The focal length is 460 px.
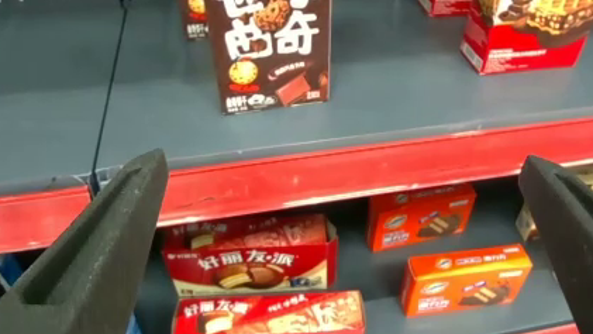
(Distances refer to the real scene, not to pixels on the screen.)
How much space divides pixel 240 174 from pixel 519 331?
544 mm

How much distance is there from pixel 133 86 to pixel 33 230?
0.149m

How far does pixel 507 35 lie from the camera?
40.2 centimetres

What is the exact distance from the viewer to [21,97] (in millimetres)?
407

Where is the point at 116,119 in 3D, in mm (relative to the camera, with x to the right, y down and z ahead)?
(-147, -39, 382)

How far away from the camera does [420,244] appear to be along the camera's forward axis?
79.0 centimetres

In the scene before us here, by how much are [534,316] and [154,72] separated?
2.084 ft

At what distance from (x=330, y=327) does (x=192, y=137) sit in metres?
0.334

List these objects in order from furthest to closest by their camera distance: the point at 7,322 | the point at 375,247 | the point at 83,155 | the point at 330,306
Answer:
the point at 375,247, the point at 330,306, the point at 83,155, the point at 7,322

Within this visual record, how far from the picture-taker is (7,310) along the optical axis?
0.075 m

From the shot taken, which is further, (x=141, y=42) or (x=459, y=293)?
(x=459, y=293)

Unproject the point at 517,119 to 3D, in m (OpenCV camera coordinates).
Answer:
(0.183, -0.039, 0.370)

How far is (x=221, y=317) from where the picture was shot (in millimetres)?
574

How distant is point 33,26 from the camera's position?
502 millimetres

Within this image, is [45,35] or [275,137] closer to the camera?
[275,137]

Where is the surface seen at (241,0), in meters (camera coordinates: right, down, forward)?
(-0.038, -0.118, 0.331)

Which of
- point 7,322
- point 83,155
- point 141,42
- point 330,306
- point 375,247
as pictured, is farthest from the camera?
point 375,247

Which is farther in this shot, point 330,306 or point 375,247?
point 375,247

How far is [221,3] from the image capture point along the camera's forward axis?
0.330 meters

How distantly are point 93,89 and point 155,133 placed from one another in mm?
94

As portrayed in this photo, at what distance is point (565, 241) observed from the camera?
101 millimetres

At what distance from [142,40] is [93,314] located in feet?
1.454

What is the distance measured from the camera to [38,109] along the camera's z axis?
1.296 ft
